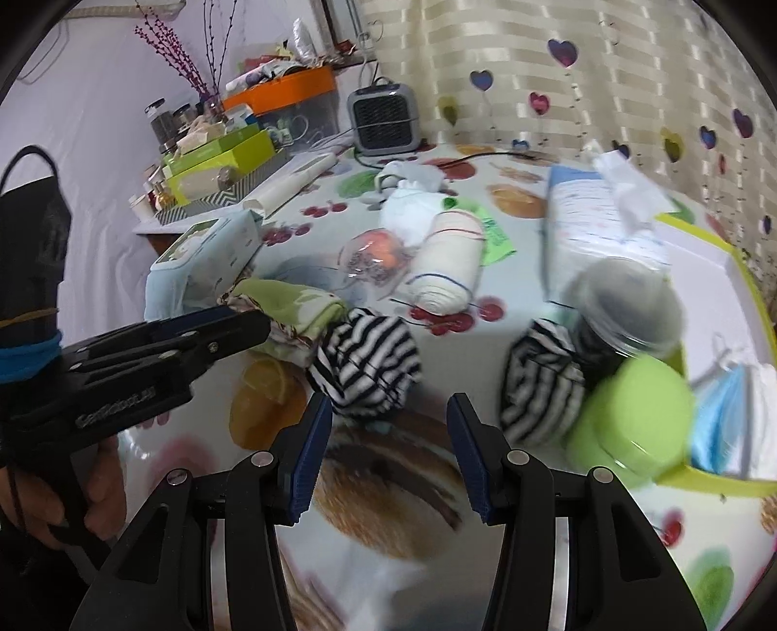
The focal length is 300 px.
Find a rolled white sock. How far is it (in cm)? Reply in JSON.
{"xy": [452, 272], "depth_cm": 18.4}
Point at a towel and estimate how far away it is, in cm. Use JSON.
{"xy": [292, 311], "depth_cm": 19.4}
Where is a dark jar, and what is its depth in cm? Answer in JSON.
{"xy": [627, 311], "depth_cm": 11.5}
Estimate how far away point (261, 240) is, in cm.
33.8
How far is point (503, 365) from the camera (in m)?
0.178
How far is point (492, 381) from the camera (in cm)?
17.2
